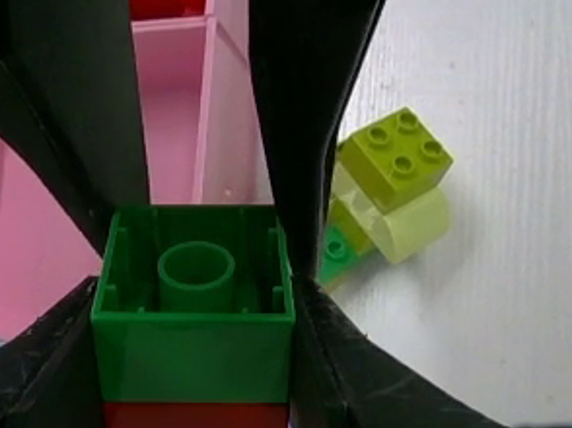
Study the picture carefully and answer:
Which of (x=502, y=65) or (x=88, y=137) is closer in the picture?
(x=88, y=137)

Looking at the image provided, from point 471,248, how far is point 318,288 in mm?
241

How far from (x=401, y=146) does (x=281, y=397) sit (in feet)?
0.663

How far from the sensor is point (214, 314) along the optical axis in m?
0.119

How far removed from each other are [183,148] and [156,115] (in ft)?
0.088

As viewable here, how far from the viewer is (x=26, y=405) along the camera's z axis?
84 mm

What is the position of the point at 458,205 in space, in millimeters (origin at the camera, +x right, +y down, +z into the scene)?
(81, -4, 369)

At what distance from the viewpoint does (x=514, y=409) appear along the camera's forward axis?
34.4 centimetres

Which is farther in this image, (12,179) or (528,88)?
(12,179)

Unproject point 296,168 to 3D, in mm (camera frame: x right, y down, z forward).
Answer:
(2, -7, 124)

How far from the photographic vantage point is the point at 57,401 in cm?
9.7

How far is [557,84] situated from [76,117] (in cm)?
29.6

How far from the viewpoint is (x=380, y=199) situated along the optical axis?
0.316m

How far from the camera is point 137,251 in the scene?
0.462ft

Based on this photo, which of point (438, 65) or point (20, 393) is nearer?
point (20, 393)

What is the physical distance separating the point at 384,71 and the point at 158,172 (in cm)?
13.0

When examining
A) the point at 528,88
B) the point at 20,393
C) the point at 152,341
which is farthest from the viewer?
the point at 528,88

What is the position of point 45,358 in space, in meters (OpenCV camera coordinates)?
(-0.032, 0.019, 0.099)

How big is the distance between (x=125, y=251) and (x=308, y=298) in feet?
0.114

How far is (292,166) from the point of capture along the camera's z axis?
0.123 meters

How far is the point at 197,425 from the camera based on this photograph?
0.431 feet

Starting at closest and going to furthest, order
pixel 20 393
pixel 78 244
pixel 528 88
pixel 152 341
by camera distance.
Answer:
pixel 20 393 < pixel 152 341 < pixel 528 88 < pixel 78 244

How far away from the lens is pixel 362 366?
0.098 meters
